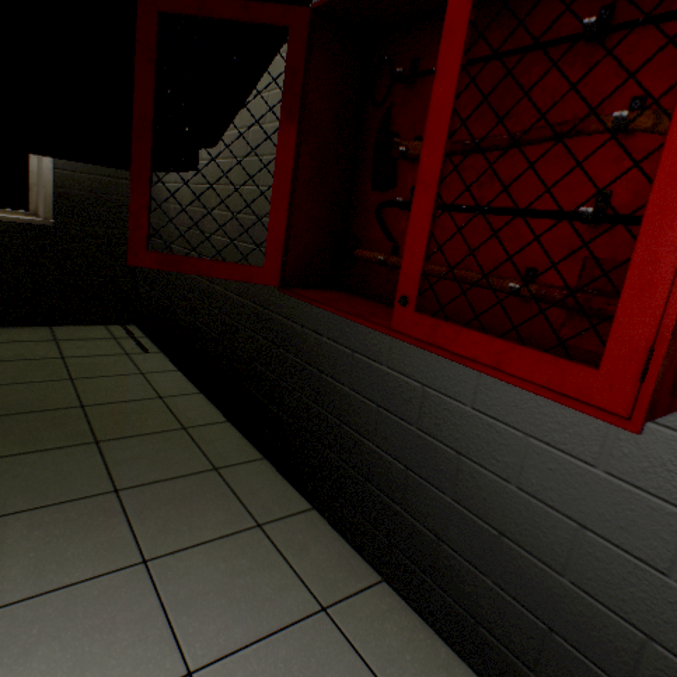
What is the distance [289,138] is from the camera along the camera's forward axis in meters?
1.65

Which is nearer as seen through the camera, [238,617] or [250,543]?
[238,617]

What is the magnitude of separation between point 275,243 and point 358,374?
0.65 m

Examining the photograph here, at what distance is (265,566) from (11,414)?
6.25 ft

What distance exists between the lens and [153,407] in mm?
2982

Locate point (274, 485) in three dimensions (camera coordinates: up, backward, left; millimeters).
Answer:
(-763, -2344, 344)

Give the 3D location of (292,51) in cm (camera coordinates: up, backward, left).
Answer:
(104, -158, 17)

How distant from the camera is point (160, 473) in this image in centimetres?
228

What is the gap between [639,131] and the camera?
1.05m

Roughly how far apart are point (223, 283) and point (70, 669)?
2.13 m

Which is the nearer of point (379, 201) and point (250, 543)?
point (379, 201)

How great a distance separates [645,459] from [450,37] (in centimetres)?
113

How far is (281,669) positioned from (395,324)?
1.13 metres

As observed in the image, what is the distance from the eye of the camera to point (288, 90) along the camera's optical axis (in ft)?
5.28

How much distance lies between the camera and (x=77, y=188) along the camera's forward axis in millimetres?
4124

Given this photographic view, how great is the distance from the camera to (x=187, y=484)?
7.32 feet

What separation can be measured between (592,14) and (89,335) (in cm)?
440

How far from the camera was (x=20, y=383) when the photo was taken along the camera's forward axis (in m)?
3.01

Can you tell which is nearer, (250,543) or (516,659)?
(516,659)

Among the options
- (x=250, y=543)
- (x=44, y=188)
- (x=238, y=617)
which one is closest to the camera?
(x=238, y=617)

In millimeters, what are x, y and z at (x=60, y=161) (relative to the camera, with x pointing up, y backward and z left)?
(1647, -3984, 2589)

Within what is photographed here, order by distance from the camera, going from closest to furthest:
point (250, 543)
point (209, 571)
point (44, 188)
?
point (209, 571), point (250, 543), point (44, 188)

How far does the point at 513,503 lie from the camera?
1.39m
